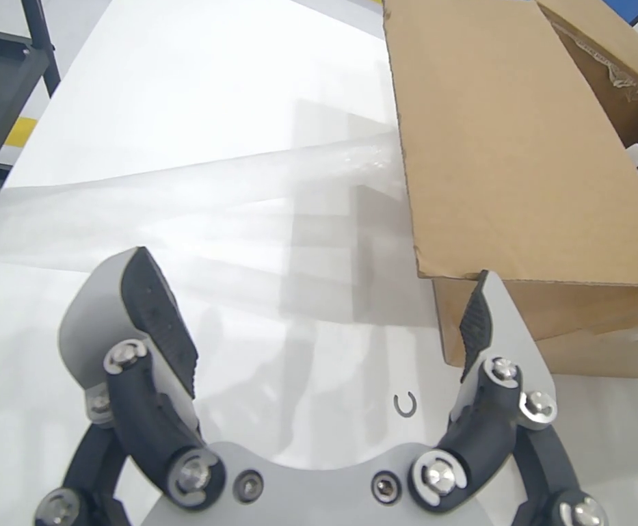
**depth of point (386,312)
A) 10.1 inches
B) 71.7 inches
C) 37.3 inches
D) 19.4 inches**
A) 10.1 inches

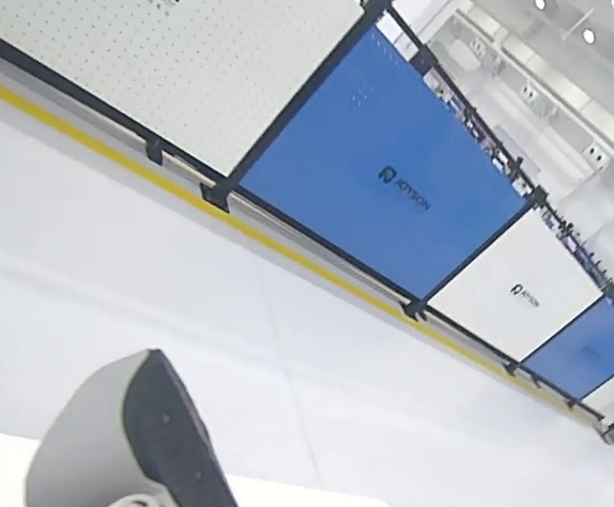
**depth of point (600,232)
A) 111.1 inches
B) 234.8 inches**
B) 234.8 inches

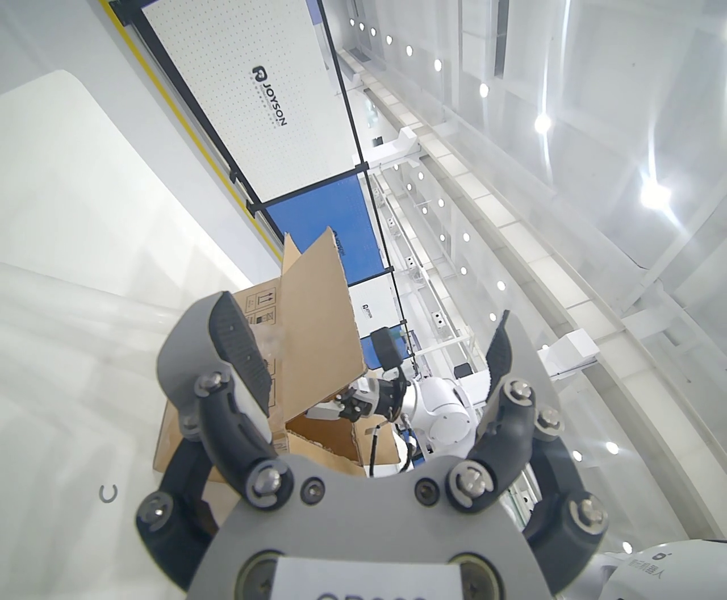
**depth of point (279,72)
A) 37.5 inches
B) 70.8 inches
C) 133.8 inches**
B) 70.8 inches

